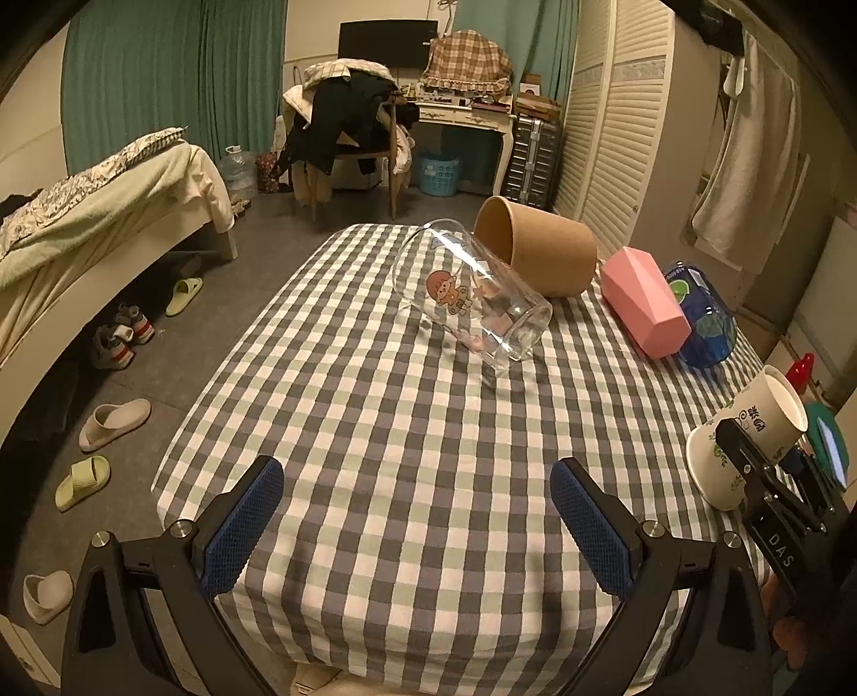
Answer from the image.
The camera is 15 cm above the work surface.
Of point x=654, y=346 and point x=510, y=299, point x=654, y=346 is lower.
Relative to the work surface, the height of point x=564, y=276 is 4 cm.
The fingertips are 3 cm off the work surface.
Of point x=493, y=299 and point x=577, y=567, point x=493, y=299 is higher.
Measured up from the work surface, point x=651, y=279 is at 6 cm.
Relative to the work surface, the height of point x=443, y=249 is 6 cm.
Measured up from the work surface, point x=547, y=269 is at 4 cm.
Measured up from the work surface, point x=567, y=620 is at 0 cm.
